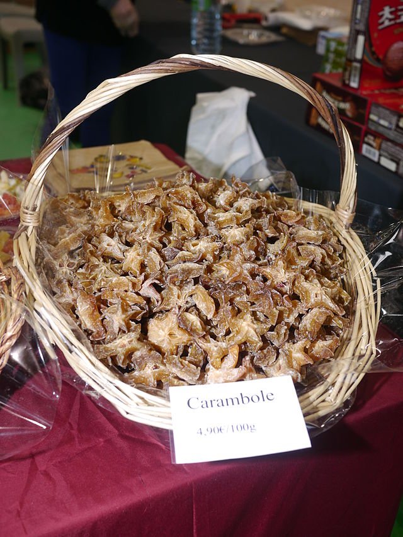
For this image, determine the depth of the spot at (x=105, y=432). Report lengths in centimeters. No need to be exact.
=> About 79 cm from the camera.
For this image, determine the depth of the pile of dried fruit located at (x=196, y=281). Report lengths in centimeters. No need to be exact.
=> About 81 cm from the camera.
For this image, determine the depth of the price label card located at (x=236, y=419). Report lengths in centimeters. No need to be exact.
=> About 74 cm from the camera.
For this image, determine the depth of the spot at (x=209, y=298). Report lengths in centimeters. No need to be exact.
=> About 79 cm from the camera.
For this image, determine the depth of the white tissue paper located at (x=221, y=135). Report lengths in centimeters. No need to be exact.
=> About 152 cm from the camera.
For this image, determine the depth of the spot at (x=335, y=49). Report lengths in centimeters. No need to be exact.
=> About 144 cm from the camera.
